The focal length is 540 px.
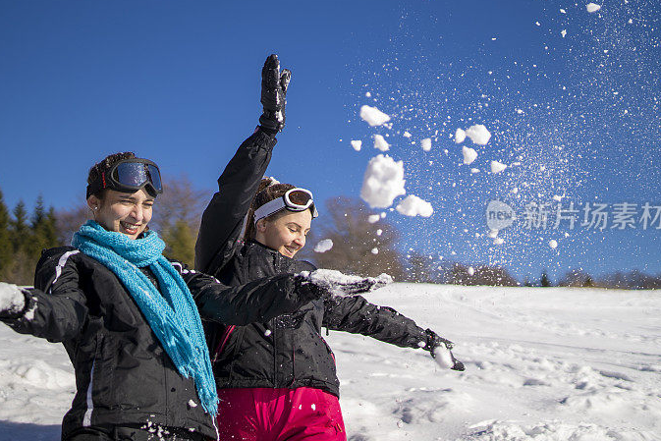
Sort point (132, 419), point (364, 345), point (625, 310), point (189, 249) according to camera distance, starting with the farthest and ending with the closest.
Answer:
point (189, 249) > point (625, 310) > point (364, 345) > point (132, 419)

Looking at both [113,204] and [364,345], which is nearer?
[113,204]

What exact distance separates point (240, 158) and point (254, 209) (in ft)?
1.22

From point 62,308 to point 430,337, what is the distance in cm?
178

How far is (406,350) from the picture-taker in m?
6.31

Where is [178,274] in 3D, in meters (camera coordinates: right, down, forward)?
(-0.60, 0.21, 2.10)

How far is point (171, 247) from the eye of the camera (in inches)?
961

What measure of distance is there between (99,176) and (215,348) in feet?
2.81

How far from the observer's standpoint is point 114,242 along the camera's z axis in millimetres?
1959

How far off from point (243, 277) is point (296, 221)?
36 cm

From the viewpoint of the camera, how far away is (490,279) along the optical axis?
17510mm

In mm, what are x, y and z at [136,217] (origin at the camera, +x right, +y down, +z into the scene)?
(-792, -12, 2172)

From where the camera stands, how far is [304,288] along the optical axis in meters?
1.71

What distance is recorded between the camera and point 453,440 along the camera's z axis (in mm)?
3168

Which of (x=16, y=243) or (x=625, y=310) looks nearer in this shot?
(x=625, y=310)

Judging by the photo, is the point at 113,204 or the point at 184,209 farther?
the point at 184,209

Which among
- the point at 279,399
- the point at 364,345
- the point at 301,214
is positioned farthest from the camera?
the point at 364,345

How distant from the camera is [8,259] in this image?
1128 inches

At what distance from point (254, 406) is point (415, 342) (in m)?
0.90

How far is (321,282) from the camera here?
5.38 ft

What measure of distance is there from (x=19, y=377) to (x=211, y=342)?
8.22 feet

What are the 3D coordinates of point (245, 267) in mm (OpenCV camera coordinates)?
(-380, 209, 2388)

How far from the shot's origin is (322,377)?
2207mm
